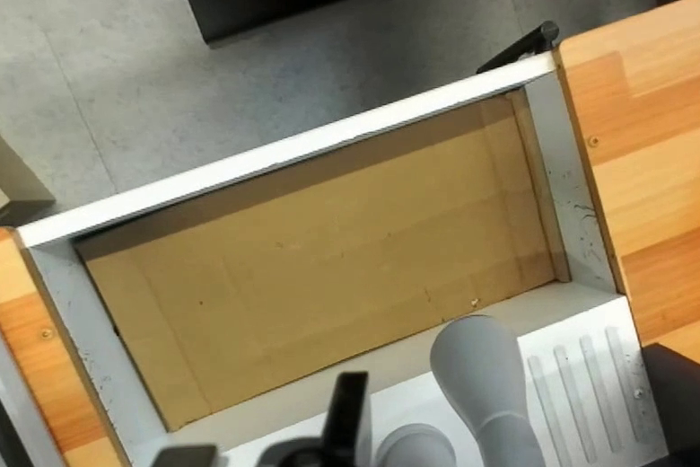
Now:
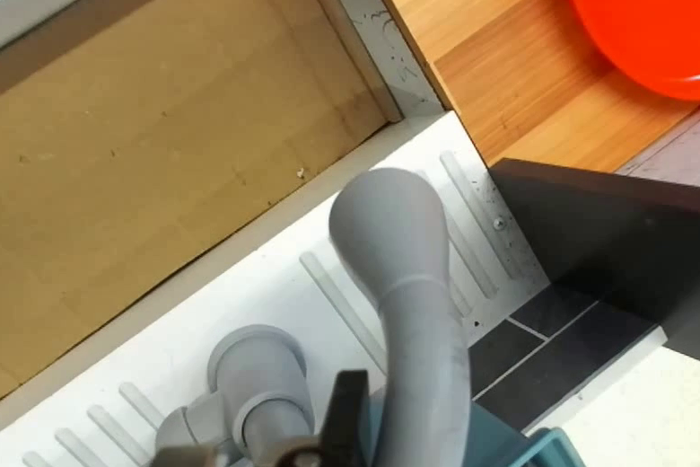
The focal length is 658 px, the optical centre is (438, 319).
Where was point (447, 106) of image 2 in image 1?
[620, 291]
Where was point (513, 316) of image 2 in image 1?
out of view
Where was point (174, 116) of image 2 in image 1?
[396, 238]
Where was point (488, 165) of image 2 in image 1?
[642, 345]
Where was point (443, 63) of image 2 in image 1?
[628, 259]
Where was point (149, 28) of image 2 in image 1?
[401, 172]
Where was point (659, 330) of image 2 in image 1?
out of view
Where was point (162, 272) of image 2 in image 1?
[346, 353]
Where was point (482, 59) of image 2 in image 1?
[659, 263]
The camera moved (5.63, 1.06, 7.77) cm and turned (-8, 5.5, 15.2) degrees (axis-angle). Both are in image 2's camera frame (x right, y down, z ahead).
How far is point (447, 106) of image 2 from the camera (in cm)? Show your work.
Same point in image 1: (620, 291)
Lens distortion: small
With the camera's turn undone = (620, 291) rotated by (8, -5.5, -15.2) degrees = (531, 162)
Parallax in x = 531 - 447 = 84 px
Pixels from centre = 531 - 438 = 93 px
Depth = (focal length * move right - pixels from centre * move ahead) / parallax = (658 * 5.63 - 93 * 7.77) / 84 = (3704.54 - 722.61) / 84 = 2981.93 / 84 = 35.5 cm
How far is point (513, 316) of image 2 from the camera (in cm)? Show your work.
Same point in image 1: out of view, so can't triangulate
Depth by eye: about 37.7 cm
